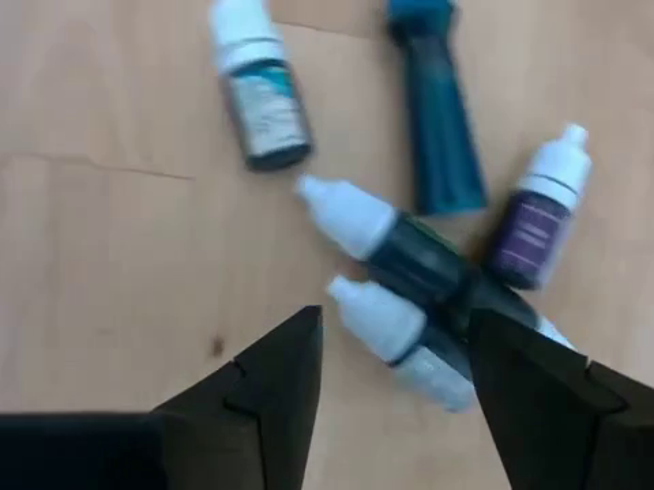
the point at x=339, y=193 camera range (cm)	10.6
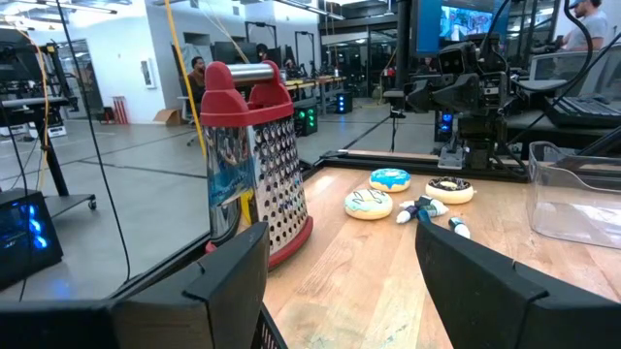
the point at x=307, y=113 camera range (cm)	522.3
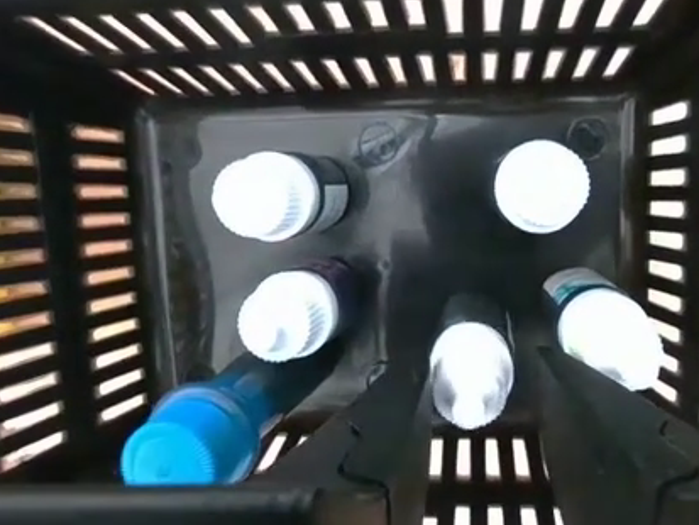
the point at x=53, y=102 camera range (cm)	14.1
